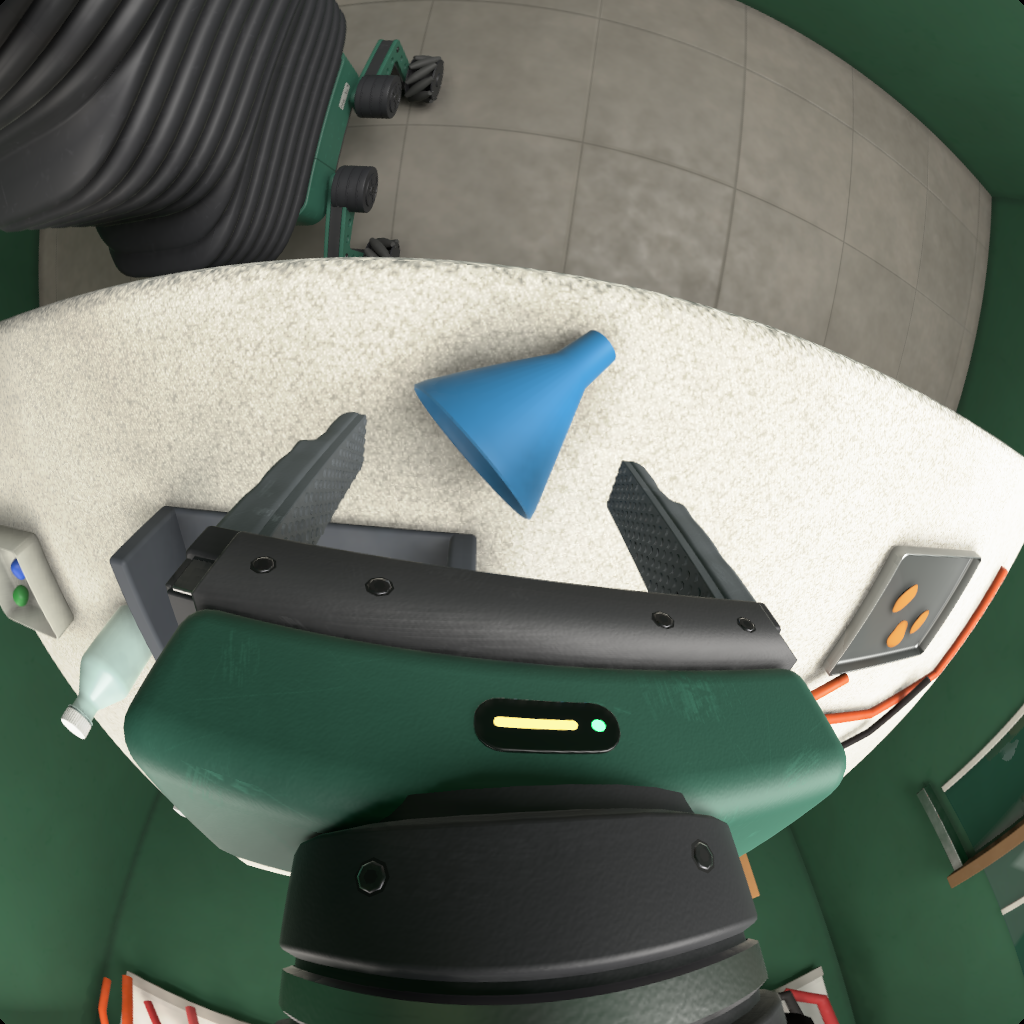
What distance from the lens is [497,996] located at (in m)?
0.018

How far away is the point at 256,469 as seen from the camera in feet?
0.939

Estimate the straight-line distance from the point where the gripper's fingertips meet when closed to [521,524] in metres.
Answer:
0.142

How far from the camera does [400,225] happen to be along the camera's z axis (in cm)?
81.0

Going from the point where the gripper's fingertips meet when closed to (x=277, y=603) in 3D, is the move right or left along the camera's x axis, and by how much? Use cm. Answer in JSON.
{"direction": "left", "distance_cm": 2.7}

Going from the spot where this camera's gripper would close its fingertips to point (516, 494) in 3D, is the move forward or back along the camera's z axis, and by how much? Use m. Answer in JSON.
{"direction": "forward", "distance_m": 0.023}

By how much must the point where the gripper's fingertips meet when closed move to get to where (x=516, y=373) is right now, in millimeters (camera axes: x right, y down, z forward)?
(11, -50, 34)

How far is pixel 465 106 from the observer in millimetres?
669

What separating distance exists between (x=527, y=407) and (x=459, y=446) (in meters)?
0.087

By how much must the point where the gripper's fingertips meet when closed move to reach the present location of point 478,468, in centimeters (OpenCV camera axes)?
(-1.4, -0.7, 10.5)

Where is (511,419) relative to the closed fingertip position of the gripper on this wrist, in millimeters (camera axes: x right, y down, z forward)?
(8, -22, 20)

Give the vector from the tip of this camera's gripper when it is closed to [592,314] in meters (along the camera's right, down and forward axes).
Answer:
(0.059, -0.102, 0.066)

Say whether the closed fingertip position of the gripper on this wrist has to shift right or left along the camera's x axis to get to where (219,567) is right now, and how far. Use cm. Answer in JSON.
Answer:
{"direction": "left", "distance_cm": 4.0}

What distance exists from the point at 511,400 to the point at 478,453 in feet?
0.274

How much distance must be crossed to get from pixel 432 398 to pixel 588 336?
10.4 cm

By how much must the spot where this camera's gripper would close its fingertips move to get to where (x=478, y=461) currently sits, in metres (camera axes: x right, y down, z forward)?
(-0.014, -0.012, 0.104)

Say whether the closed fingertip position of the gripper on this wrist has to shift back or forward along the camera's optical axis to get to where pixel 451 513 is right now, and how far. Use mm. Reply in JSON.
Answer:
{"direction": "forward", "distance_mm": 130}

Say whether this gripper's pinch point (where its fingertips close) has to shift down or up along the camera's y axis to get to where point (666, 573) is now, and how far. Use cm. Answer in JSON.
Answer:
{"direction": "down", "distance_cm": 4.2}

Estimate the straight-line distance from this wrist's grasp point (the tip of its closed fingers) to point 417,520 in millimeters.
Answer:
148

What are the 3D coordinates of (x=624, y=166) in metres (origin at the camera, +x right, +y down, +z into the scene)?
(0.260, -0.798, 0.757)
